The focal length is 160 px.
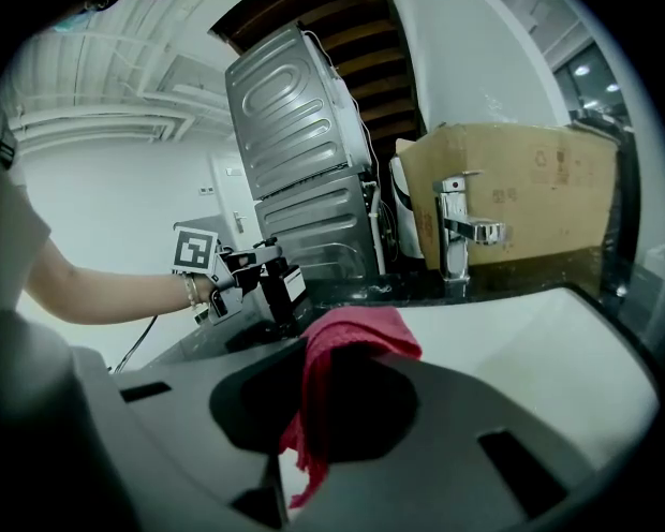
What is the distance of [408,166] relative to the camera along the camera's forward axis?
1.554ft

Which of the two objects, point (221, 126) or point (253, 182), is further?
point (221, 126)

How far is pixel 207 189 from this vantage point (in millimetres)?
1685

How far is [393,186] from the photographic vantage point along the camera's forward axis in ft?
3.973

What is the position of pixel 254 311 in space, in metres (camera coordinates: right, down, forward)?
(-0.170, 0.101, 0.326)

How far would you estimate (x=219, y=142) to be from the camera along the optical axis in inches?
69.61

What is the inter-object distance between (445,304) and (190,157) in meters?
2.765

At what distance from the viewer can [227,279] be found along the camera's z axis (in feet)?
0.747

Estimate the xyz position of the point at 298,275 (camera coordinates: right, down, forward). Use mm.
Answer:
(-73, 20, 341)

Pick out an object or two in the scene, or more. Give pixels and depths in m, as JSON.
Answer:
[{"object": "red cloth", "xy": [350, 342], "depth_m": 0.088}]

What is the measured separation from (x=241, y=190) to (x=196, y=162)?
2.651ft

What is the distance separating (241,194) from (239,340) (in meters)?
2.661

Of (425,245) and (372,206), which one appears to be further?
(372,206)

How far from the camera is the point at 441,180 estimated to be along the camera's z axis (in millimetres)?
212

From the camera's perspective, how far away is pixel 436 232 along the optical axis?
0.375 meters

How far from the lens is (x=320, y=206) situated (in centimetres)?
59.6

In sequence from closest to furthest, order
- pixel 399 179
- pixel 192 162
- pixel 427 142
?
pixel 427 142 → pixel 399 179 → pixel 192 162

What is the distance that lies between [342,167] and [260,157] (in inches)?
14.84
